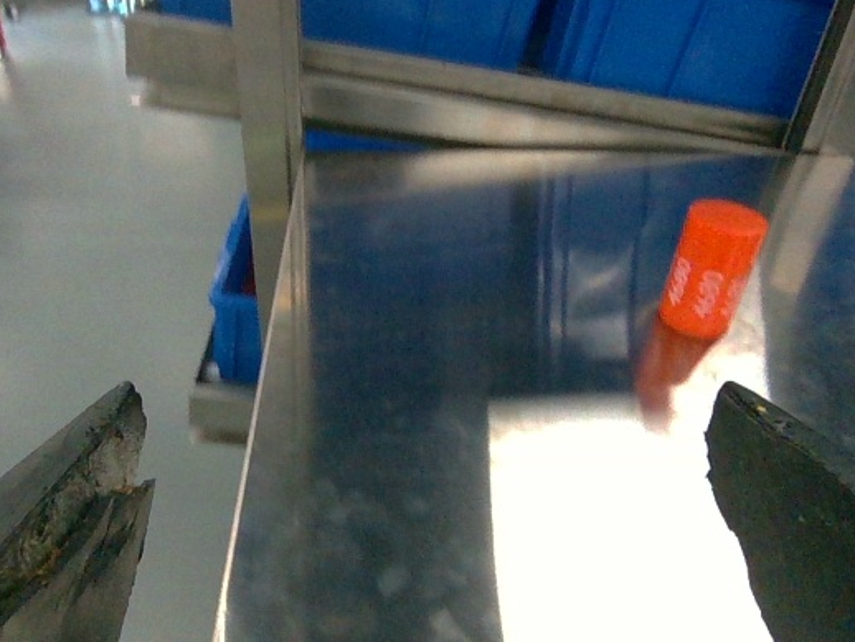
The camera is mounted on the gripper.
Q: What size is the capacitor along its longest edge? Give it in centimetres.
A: 9.3 centimetres
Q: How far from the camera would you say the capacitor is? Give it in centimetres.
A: 42.5 centimetres
